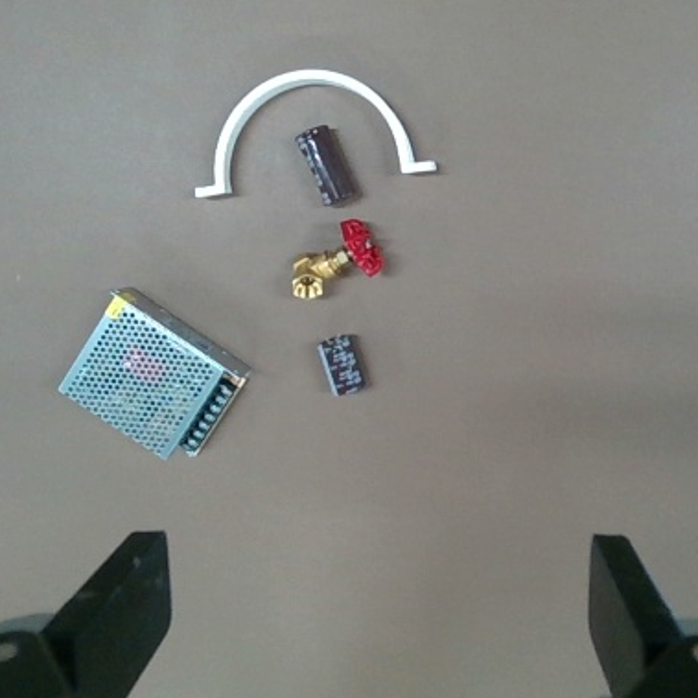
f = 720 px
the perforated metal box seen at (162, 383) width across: 0.127 m
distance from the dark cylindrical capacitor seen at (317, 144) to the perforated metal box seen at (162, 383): 0.241 m
